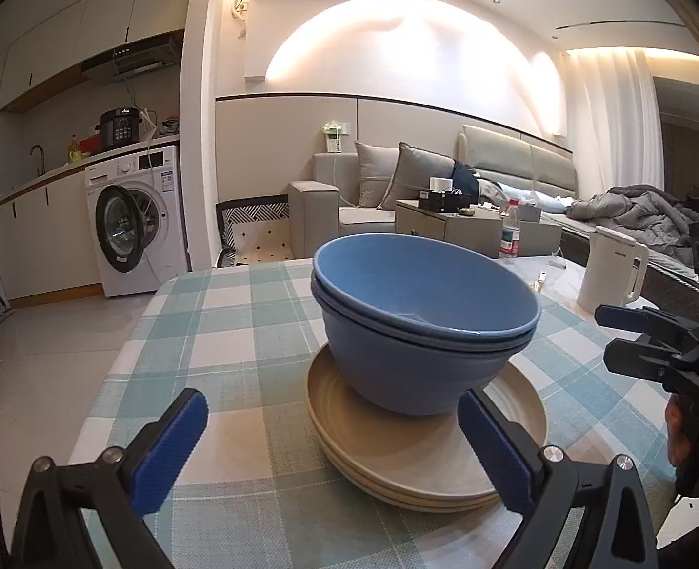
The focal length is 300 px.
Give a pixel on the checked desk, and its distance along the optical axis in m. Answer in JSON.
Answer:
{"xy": [238, 369], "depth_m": 0.287}

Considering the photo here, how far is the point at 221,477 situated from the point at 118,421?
12.5cm

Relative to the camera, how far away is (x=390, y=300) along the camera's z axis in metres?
0.27

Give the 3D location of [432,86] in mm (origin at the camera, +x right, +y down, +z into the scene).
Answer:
(712, -1662, 2046)

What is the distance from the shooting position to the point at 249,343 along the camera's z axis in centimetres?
33.6

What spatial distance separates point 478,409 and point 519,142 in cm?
306.8

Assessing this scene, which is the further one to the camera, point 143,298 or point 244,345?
point 143,298

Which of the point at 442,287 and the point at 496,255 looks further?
the point at 496,255

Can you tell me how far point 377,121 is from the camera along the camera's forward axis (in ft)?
6.73

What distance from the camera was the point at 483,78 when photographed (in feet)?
6.91

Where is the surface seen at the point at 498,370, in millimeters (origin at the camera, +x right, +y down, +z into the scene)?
(91, 50, 160)

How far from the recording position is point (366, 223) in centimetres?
152.2

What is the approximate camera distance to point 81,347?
96.7 centimetres

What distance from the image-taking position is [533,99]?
7.549 ft

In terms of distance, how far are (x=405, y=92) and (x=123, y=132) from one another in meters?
2.03

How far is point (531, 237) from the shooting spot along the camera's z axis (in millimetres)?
1094

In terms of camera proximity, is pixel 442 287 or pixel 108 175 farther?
pixel 108 175

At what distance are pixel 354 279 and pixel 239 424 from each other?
0.16 metres
